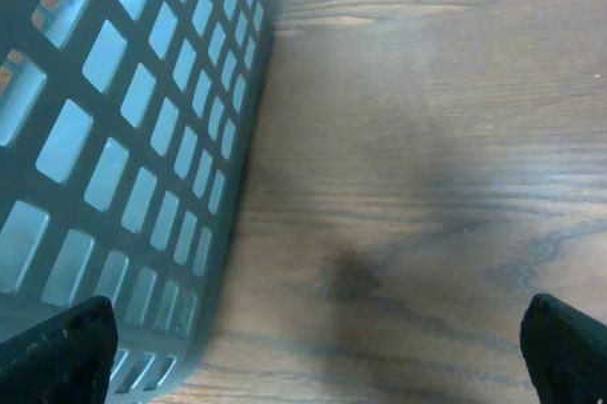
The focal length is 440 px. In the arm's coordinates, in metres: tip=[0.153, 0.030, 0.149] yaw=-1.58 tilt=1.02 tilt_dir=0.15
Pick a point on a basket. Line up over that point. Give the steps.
Basket: pixel (79, 38)
Where the gripper would land: (387, 379)
Offset right in the picture ≈ -0.073 m
Offset up in the picture ≈ 0.084 m
Picture right, in the arm's axes = (cos(yaw), sin(yaw)) = (cos(-1.58), sin(-1.58)) = (-0.009, -1.000)
Picture up, in the arm's axes = (-sin(yaw), cos(yaw)) = (1.000, -0.009)
Move = offset right × picture right + offset up × picture up = -0.073 × (-0.009, -1.000) + 0.084 × (1.000, -0.009) = (0.085, 0.072) m
Goal = tip + move = (0.153, 0.030) + (0.085, 0.072) = (0.238, 0.102) m
Length of the move = √(0.085² + 0.072²) = 0.111 m
Lined up already (within 0.02 m)? 0.111 ≥ 0.02, so no
